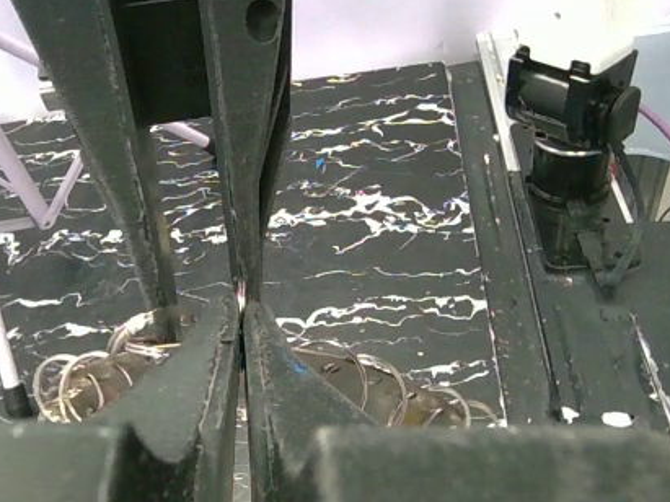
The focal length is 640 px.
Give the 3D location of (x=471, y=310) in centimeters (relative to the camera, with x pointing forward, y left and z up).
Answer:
(52.3, -10.6, -4.7)

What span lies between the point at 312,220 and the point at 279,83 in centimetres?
46.5

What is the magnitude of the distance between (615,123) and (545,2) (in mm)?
103

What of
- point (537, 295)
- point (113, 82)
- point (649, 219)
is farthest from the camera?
point (649, 219)

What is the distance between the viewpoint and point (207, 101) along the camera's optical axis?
151 millimetres

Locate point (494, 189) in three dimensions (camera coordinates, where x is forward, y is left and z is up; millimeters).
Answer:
(622, -148, 58)

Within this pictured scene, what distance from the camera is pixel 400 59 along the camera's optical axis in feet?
2.678

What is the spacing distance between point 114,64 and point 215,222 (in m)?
0.509

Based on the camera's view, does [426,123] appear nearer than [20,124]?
Yes

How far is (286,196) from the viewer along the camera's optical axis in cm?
65.5

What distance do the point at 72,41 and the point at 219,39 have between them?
0.032m

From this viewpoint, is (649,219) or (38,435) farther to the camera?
(649,219)

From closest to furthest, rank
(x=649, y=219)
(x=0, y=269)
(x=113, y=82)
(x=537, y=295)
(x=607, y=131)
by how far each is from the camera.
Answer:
1. (x=113, y=82)
2. (x=607, y=131)
3. (x=537, y=295)
4. (x=649, y=219)
5. (x=0, y=269)

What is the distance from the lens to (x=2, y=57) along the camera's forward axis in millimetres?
821

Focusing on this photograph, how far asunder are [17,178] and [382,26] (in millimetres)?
464

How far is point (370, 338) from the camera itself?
51.7 cm

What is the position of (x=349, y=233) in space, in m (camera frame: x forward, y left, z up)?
(0.602, -0.012, 0.016)

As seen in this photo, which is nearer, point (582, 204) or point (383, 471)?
point (383, 471)

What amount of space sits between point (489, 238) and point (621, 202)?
114mm

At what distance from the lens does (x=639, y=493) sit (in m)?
0.034

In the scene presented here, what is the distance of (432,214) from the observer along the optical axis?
1.988 ft

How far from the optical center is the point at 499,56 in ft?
2.536

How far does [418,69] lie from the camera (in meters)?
0.786
